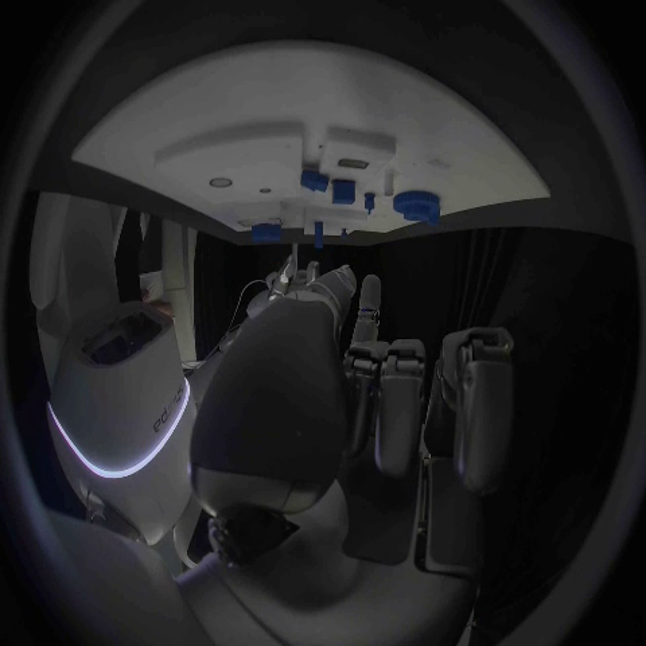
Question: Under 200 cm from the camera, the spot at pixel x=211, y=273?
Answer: yes

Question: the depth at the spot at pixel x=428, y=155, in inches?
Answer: ~4.3 in

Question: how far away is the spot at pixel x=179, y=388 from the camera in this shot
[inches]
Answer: ~10.8 in

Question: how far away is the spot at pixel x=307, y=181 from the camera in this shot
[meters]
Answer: ~0.144 m

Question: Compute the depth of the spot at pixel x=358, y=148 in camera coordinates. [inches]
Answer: ~4.1 in

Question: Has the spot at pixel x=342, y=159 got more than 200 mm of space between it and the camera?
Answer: no

